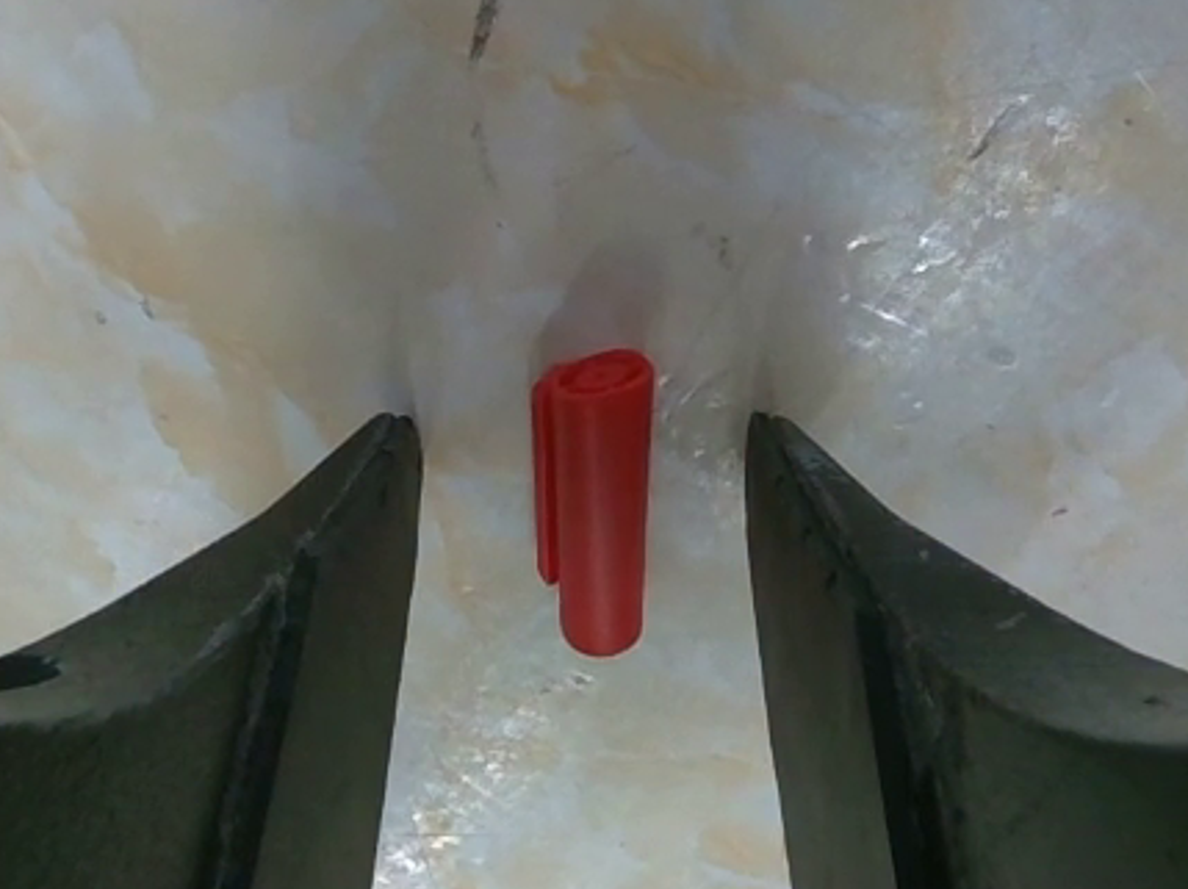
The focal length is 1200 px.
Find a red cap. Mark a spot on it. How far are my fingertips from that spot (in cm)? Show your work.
Where the fingertips would meet: at (579, 449), depth ≈ 14.9 cm
Red cap: at (596, 391), depth ≈ 13.9 cm
Ahead = object depth - fingertip depth = 13.9 - 14.9 = -1.0 cm
Right of the fingertips ≈ 0.2 cm
Down from the fingertips ≈ -0.8 cm
Total distance = sqrt(ahead^2 + right^2 + down^2) = sqrt((-1.0)^2 + 0.2^2 + (-0.8)^2) = 1.3 cm
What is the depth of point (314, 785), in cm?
8.9
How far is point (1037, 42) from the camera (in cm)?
12.6
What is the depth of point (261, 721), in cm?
7.4
